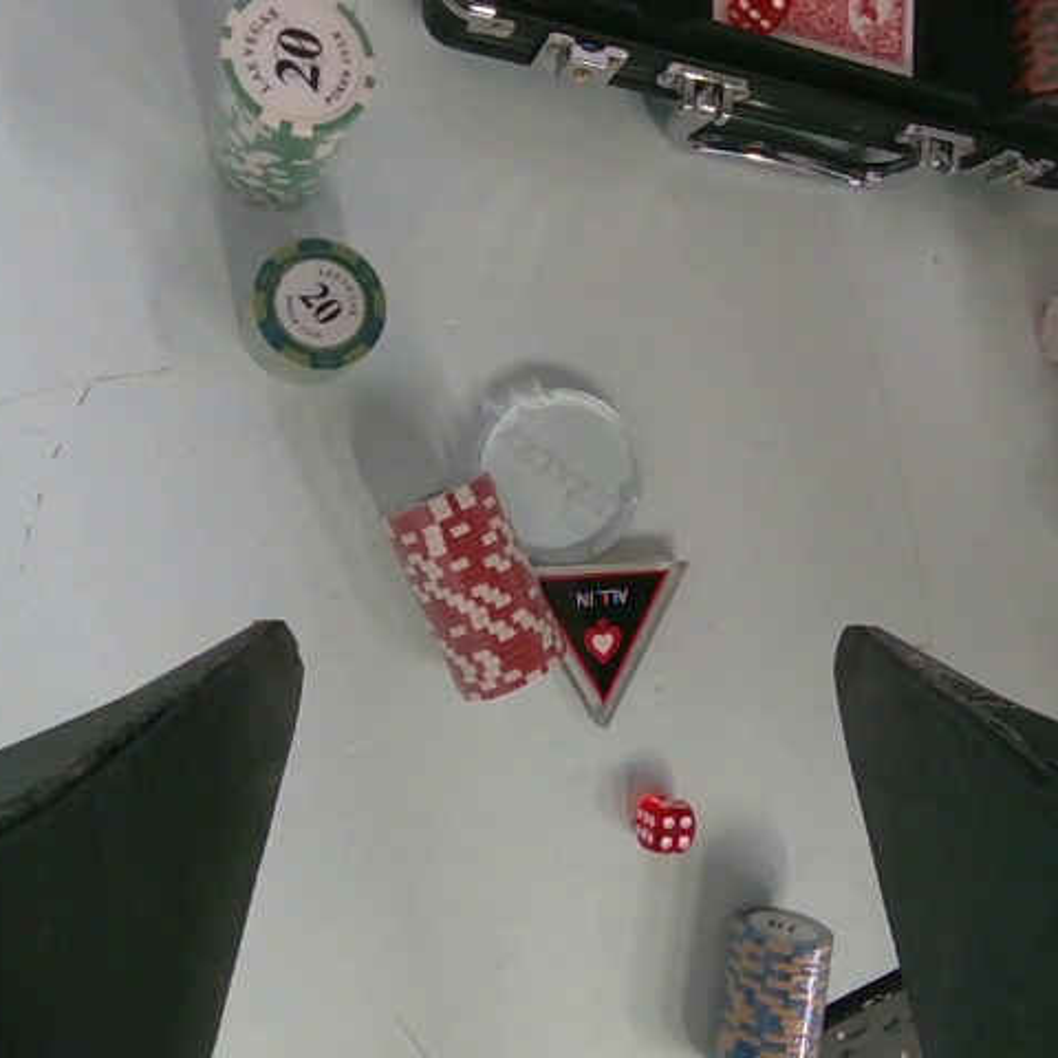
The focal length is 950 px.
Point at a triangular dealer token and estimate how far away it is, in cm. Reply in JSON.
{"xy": [609, 596], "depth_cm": 35.4}
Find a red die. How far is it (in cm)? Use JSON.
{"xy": [666, 816], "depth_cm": 35.9}
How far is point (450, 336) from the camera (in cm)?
33.5
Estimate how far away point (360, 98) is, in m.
0.256
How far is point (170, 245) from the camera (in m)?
0.300
